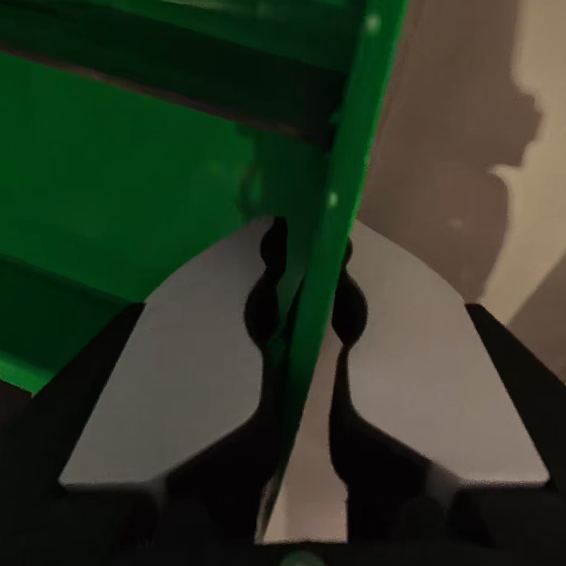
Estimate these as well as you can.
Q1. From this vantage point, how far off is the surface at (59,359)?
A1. 0.203 meters.

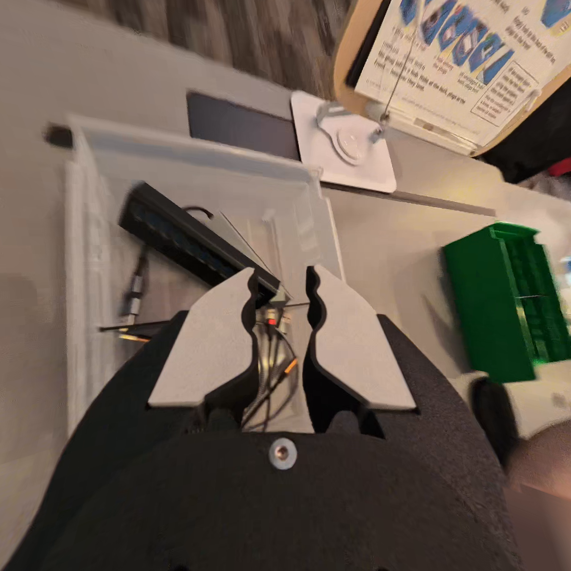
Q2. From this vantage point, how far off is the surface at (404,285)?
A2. 0.442 meters.

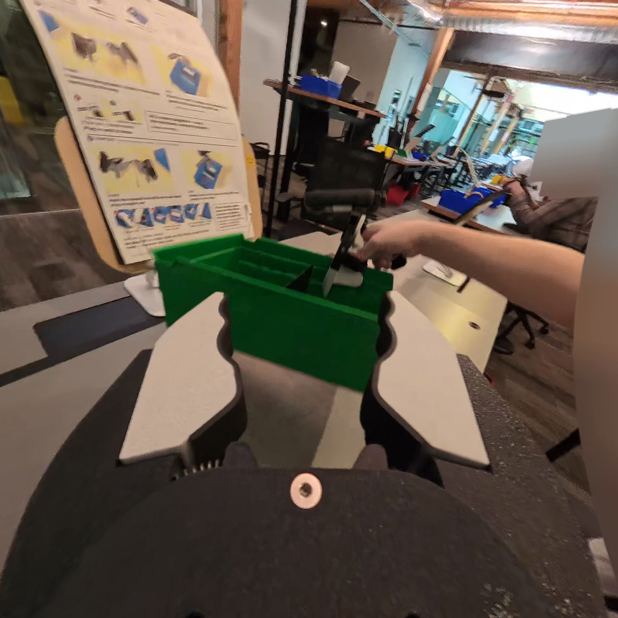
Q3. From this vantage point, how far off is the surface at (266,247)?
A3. 0.469 meters.

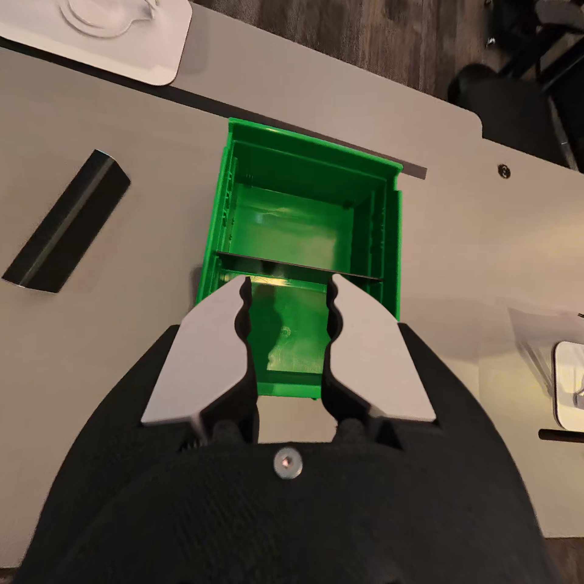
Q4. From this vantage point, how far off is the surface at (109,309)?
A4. 0.301 meters.

